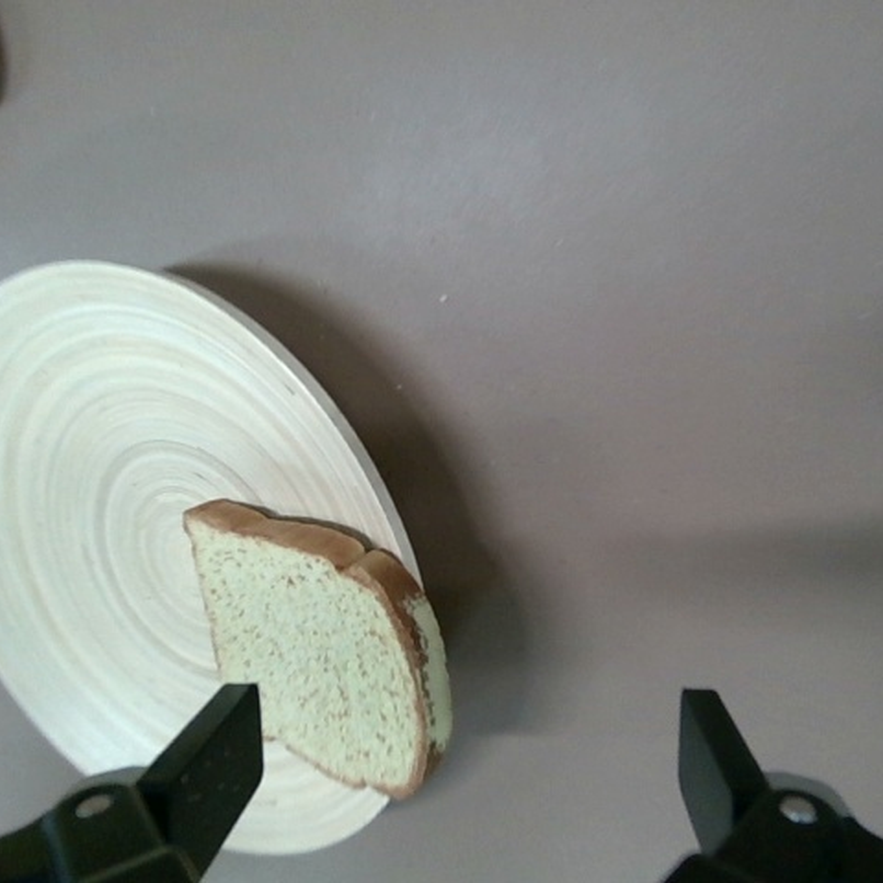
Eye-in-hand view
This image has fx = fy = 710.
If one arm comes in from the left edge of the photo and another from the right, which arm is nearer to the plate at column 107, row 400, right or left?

Left.

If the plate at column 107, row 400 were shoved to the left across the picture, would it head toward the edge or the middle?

The edge.

